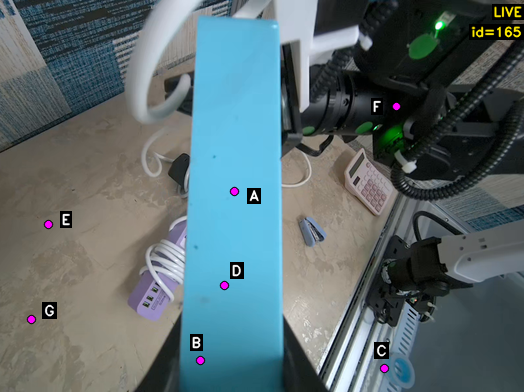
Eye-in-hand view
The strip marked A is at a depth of 7.0cm.
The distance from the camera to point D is 6.5cm.
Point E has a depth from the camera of 34.6cm.
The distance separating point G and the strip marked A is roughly 44.9cm.
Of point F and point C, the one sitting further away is point C.
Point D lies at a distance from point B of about 2.0cm.
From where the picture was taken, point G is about 29.6cm away.
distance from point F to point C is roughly 46.0cm
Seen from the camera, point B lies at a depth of 6.1cm.
